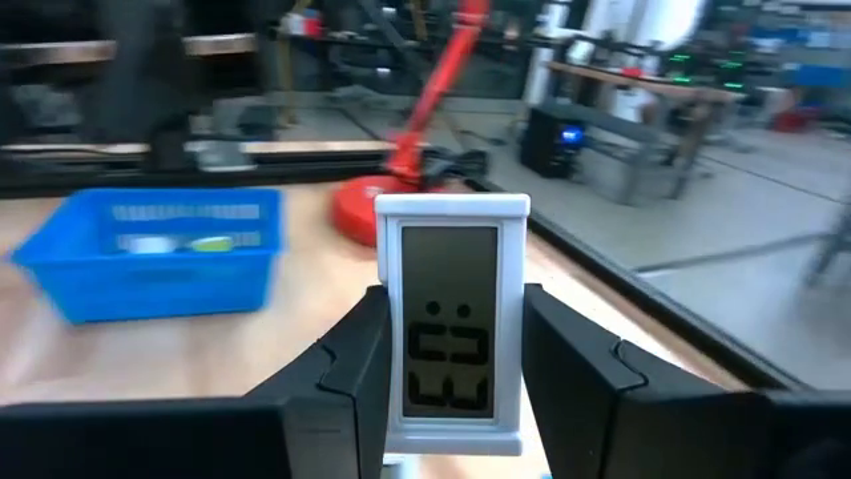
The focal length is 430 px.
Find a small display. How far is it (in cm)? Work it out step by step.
Location: (447, 253)
Edge pixels: (450, 226), (450, 417)
Apparent span = 417 - 226 = 191 px
True span ≈ 4.8 cm
Distance from the camera = focal length × true span / apparent span = 430 × 4.8 / 191 = 10.8 cm
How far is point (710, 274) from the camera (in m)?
2.250
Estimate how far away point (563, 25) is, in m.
3.696
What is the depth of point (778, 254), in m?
2.558
